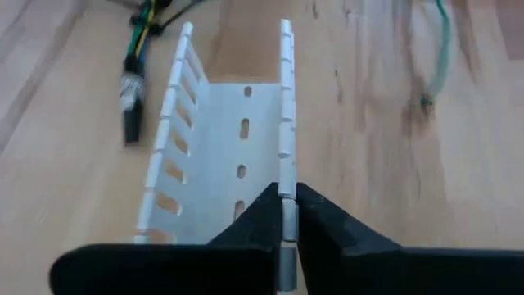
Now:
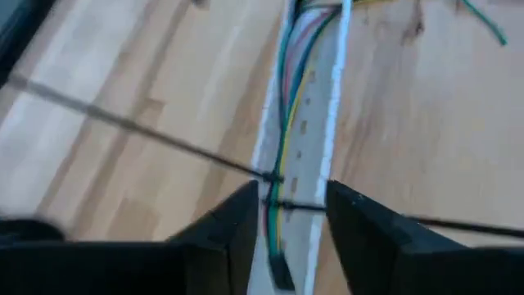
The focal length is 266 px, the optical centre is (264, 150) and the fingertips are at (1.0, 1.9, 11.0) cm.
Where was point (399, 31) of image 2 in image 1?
[398, 114]
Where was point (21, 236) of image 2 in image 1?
out of view
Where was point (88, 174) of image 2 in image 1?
out of view
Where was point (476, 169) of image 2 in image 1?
out of view
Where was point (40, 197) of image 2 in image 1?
out of view
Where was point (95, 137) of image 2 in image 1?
out of view
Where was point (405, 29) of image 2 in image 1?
[406, 109]
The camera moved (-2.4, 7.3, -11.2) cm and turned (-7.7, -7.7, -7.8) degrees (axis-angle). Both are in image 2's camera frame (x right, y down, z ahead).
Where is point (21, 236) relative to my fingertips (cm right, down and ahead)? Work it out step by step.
In image 1: out of view, so can't triangulate
Estimated depth ≈ 22.9 cm
Right of the camera ≈ -21.2 cm
Down from the camera ≈ 7.5 cm
From the fingertips = (right, down, depth) - fingertips = (-21.2, 7.5, 22.9) - (1.0, 1.9, 11.0) = (-22.2, 5.6, 11.9) cm
Between the fingers? no
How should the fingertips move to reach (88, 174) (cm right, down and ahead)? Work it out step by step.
In image 1: out of view, so can't triangulate
Estimated depth ≈ 24.7 cm
Right of the camera ≈ -16.5 cm
Down from the camera ≈ 2.3 cm
From the fingertips = (right, down, depth) - fingertips = (-16.5, 2.3, 24.7) - (1.0, 1.9, 11.0) = (-17.5, 0.4, 13.7) cm
Between the fingers? no
